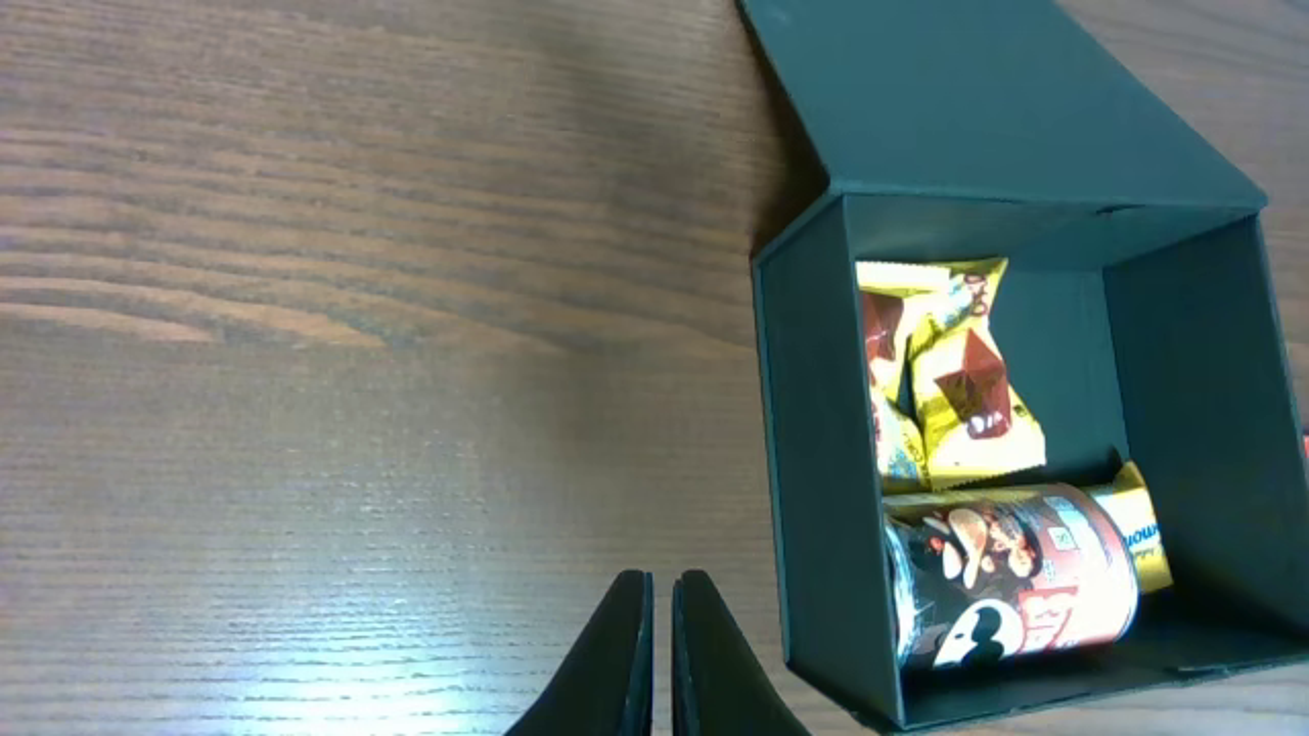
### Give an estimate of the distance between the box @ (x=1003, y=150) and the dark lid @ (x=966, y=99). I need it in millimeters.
35

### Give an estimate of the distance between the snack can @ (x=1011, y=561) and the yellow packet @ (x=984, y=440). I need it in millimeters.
57

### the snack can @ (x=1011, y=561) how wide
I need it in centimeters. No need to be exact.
6

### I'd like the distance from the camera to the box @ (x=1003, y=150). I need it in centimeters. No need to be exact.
26

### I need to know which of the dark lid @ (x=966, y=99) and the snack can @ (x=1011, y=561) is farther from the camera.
dark lid

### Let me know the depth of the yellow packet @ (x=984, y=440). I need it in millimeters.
274

